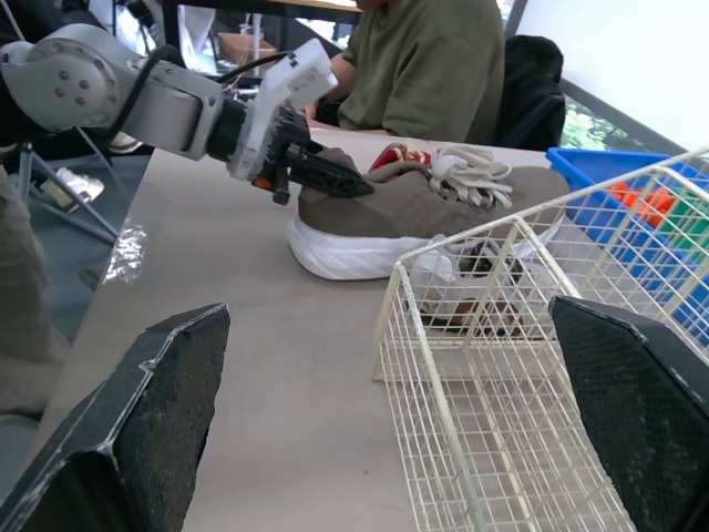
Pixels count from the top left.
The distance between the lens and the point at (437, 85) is 76.3 cm.
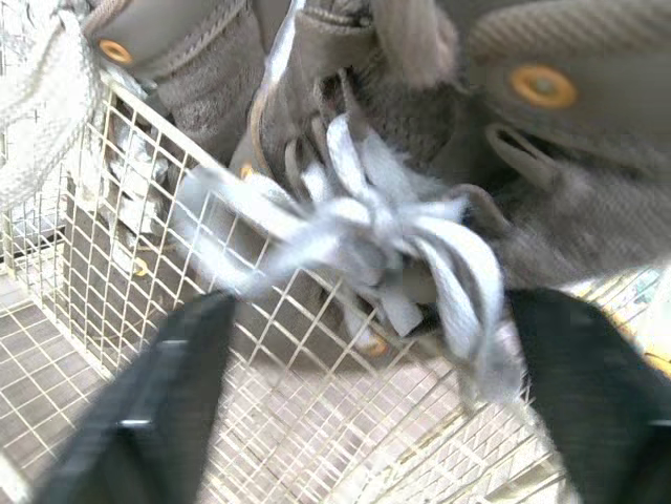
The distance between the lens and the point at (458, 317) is 8.3 cm.
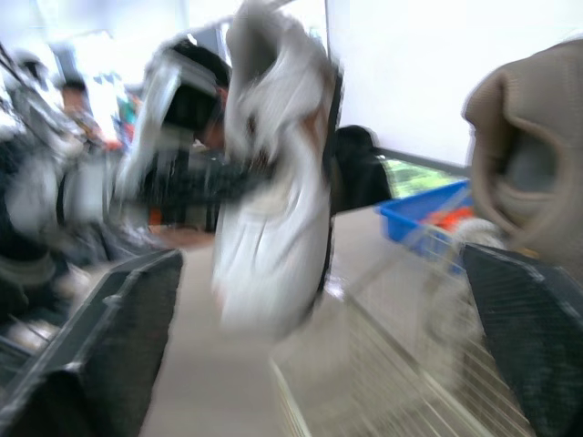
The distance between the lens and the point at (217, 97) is 22.6 cm.
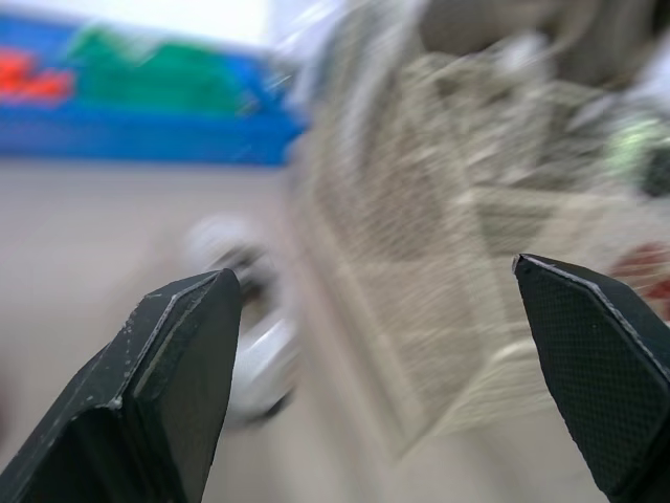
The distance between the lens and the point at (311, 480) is 19.6 cm.
